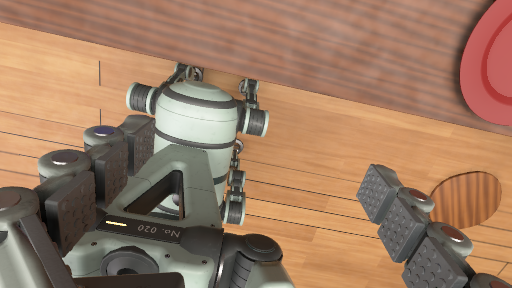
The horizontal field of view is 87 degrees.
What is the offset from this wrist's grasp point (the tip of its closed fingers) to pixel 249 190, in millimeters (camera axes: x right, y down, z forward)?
(-43, 280, 1541)

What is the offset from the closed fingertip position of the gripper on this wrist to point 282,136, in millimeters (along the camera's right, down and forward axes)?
(146, -50, 1388)

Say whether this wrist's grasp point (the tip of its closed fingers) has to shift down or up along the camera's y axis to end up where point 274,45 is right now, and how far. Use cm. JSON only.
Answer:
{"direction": "up", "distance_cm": 17.8}

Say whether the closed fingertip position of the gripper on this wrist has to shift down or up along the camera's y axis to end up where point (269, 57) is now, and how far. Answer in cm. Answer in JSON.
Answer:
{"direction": "up", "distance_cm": 16.0}

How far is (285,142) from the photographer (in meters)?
1.553

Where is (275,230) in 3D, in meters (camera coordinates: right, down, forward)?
(0.130, 0.578, 1.820)

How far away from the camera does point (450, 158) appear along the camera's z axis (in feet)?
5.195

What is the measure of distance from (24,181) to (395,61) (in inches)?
82.45

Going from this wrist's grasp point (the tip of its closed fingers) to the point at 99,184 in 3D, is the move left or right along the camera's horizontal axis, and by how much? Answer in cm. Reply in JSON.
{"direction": "left", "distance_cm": 6.1}

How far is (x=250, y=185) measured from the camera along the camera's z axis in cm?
167.5

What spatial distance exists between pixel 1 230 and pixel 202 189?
1.879 feet

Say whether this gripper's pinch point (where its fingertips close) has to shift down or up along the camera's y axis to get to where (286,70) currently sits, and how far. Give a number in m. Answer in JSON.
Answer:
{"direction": "up", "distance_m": 0.139}

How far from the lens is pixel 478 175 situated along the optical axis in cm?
160.1

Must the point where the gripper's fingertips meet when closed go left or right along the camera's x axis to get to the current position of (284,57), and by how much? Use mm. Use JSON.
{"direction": "right", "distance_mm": 47}

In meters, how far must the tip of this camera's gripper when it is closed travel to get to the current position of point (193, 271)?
0.365

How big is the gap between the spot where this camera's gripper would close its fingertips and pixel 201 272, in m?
0.365

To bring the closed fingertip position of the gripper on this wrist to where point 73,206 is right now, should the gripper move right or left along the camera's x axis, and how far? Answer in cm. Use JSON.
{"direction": "left", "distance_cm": 5.9}

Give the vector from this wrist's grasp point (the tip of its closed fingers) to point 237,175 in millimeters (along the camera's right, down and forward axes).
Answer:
(-81, 124, 997)

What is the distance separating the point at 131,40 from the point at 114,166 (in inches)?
17.30

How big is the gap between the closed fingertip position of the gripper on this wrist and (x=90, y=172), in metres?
0.083
